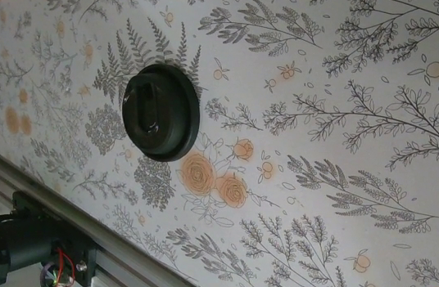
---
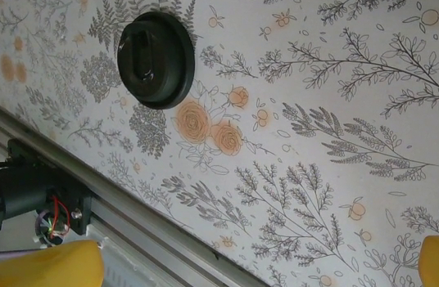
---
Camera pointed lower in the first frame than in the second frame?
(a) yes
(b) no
(b)
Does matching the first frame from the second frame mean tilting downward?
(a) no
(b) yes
(a)
